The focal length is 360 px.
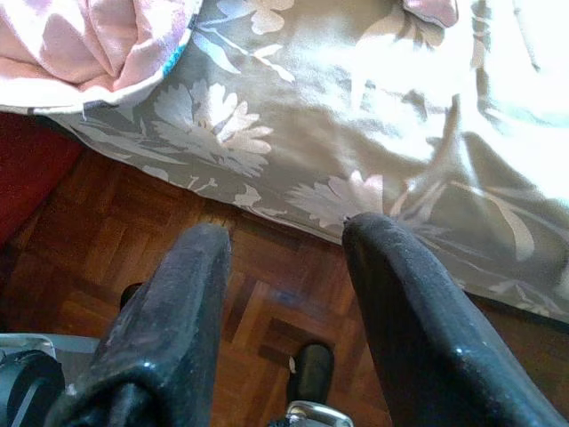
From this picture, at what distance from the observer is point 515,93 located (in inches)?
9.77

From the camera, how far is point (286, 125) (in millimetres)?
288

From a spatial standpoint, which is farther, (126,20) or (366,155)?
(366,155)

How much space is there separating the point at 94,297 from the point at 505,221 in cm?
72.5

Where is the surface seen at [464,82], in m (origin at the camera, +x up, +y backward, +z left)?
(0.091, -0.251, -0.131)

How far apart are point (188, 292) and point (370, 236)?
0.04 m

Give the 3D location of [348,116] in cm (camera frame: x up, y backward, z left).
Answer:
(7.1, -26.9, -5.2)

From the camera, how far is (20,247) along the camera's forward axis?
737 millimetres

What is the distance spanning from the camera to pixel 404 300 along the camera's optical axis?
65 millimetres

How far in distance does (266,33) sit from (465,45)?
14.4 centimetres

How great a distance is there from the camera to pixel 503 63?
0.25m

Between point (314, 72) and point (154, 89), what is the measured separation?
5.18 inches

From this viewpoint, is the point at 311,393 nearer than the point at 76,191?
Yes

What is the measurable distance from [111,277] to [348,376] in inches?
19.94

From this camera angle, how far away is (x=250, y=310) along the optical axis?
2.263 feet

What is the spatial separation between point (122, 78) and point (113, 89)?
0.01 metres

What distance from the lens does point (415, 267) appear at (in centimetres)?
6.8

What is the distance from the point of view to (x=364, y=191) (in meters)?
0.31

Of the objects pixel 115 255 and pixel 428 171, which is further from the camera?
pixel 115 255

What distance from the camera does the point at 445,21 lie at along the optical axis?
251 mm

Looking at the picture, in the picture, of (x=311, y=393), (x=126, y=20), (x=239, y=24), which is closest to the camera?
(x=126, y=20)

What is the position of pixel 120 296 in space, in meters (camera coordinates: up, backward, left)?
(-0.174, -0.713, 0.323)

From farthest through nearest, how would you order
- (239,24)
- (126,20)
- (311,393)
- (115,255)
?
(115,255), (311,393), (239,24), (126,20)
